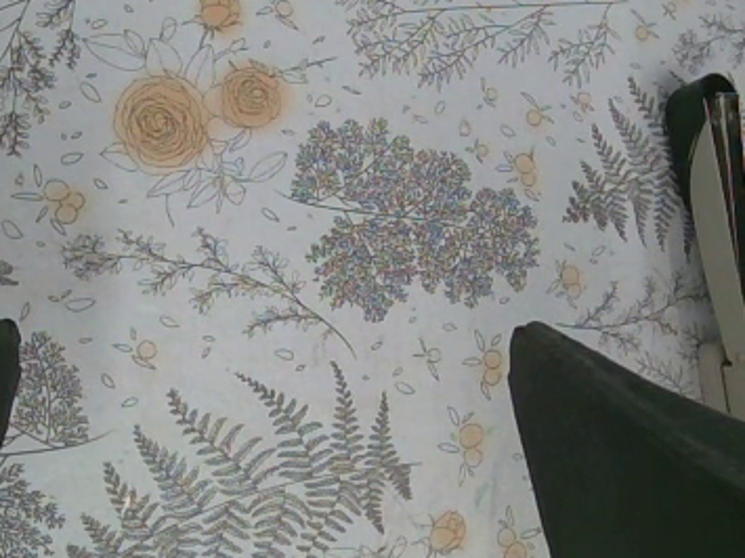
The approach-axis offset between the TCP and the stapler seen at (743, 378) is 123 mm.
The side-to-side move that centers the gripper on the stapler seen at (743, 378) is 239 mm to the right.
